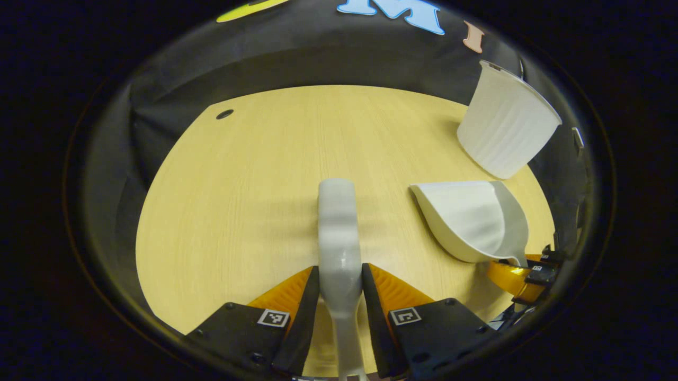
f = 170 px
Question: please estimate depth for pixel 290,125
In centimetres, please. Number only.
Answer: 32.4

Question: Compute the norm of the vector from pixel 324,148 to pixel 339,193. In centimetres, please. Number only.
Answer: 15.4

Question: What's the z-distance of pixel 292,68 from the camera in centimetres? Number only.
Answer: 37.5

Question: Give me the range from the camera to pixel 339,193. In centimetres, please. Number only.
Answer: 16.5

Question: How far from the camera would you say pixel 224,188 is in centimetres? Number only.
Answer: 23.4

